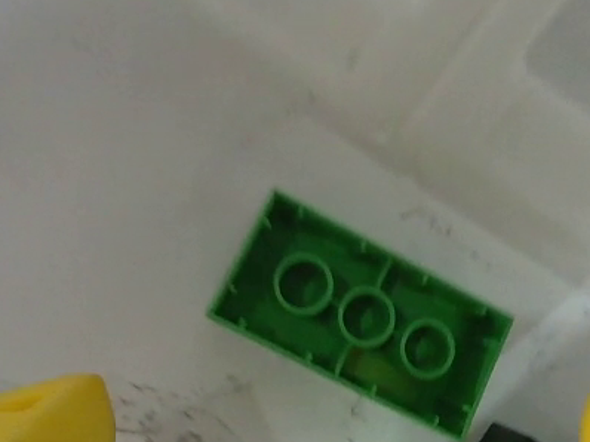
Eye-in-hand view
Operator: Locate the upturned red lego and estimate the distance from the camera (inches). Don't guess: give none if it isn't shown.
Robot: none
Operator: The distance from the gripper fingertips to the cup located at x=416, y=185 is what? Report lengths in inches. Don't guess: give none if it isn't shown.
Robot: none
Operator: Any green oblong lego in view?
Robot: yes
